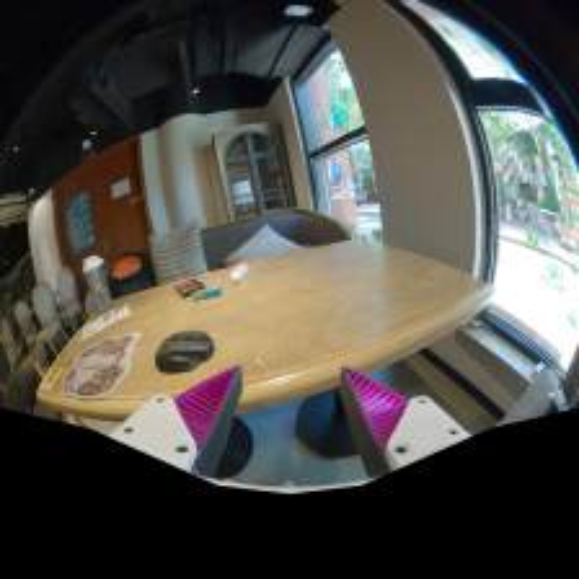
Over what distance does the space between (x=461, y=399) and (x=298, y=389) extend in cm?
123.0

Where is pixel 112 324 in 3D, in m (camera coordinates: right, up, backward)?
(-0.560, -0.113, -0.540)

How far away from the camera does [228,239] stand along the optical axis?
1671 mm

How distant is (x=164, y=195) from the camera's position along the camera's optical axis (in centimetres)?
251.3

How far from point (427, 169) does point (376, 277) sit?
0.762 m

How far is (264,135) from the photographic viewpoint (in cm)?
229.2

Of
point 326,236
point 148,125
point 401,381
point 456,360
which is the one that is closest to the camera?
point 456,360

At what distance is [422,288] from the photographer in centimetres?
45.2

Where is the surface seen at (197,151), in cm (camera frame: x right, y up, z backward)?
(-121.8, 181.6, -239.9)

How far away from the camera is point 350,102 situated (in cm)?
132.4

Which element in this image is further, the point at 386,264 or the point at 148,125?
the point at 148,125

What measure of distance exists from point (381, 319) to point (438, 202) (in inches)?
33.89

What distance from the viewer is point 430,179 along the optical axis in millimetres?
840

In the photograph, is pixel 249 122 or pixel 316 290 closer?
pixel 316 290

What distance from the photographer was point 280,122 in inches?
89.88

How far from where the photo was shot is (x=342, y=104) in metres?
1.424

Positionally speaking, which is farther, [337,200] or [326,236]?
[337,200]

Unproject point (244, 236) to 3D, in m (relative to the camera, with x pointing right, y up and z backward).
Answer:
(-0.356, 0.406, -1.709)

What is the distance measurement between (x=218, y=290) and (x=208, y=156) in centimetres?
273.1

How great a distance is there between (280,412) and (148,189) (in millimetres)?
3013

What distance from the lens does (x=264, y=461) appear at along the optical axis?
0.807 m

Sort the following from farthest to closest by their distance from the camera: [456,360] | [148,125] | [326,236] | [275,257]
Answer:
1. [148,125]
2. [326,236]
3. [456,360]
4. [275,257]

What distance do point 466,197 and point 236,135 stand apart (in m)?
2.480
